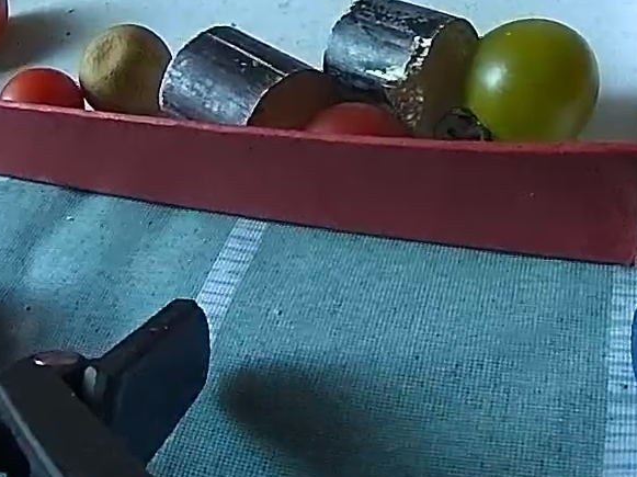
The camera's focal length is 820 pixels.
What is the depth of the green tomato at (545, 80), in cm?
19.4
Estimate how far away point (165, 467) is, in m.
0.144
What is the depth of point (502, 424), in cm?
14.8
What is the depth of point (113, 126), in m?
0.185
